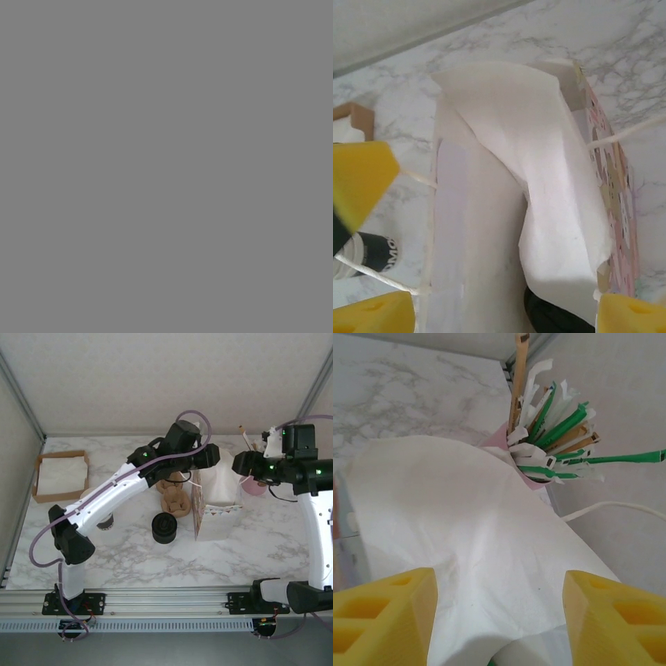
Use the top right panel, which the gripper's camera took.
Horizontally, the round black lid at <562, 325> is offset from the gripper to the right.
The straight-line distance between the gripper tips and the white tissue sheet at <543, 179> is 13.7 centimetres.
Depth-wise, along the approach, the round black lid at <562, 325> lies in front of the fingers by 14.1 centimetres.
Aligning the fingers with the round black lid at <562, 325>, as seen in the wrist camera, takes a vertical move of 16.8 centimetres down.
